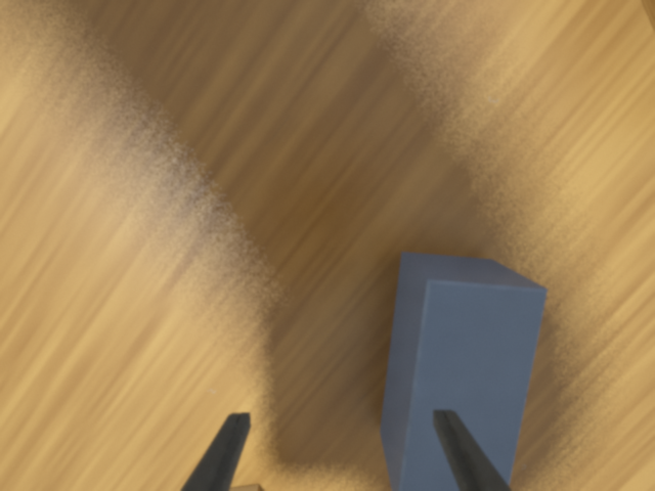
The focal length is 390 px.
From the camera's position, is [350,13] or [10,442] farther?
[10,442]

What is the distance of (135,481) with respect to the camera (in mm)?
157

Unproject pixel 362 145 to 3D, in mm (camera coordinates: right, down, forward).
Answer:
(12, -34, 133)

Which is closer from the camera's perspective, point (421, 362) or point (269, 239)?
point (421, 362)

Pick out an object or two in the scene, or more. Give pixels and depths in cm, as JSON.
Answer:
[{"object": "box", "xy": [456, 363], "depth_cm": 10.8}]

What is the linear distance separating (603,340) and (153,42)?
18.9cm

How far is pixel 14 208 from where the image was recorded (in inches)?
5.39

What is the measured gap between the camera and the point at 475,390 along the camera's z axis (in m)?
0.109

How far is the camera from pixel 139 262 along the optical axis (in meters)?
0.141

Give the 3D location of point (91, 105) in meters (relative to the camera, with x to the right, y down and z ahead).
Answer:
(-0.078, -0.046, 0.131)

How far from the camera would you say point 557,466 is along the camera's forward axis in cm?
15.7

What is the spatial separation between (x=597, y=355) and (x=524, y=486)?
61 millimetres

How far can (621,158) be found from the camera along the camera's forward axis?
0.440 feet

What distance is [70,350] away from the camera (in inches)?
5.78

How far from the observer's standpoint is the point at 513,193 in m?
0.136

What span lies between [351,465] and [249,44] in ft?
0.521

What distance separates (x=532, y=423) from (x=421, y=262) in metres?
0.086
